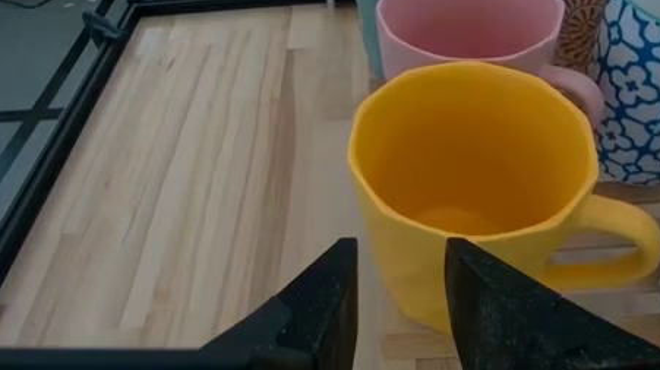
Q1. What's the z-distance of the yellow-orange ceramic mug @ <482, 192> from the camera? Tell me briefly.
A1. Somewhere near 0.231 metres.

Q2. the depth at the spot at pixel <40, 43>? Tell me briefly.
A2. Depth: 2.932 metres.

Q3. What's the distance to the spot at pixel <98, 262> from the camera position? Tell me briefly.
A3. I'd estimate 0.484 metres.

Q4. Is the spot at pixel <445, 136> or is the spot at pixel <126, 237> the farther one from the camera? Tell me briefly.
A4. The spot at pixel <126, 237>, by depth.

